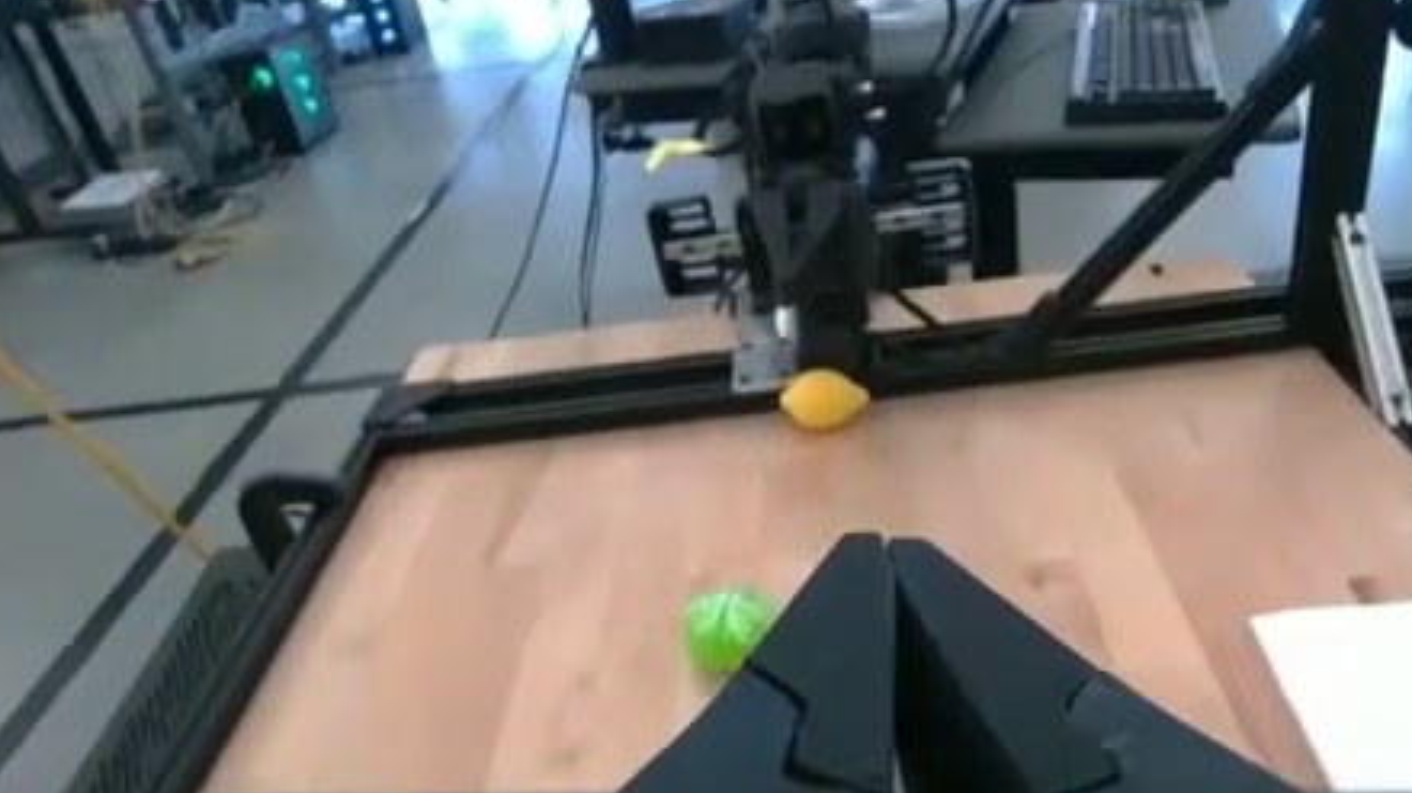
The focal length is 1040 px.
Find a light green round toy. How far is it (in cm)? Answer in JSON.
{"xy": [733, 611], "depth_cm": 54.6}
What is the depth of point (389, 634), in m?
0.622
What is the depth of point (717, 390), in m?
0.789
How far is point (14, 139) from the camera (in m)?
3.942
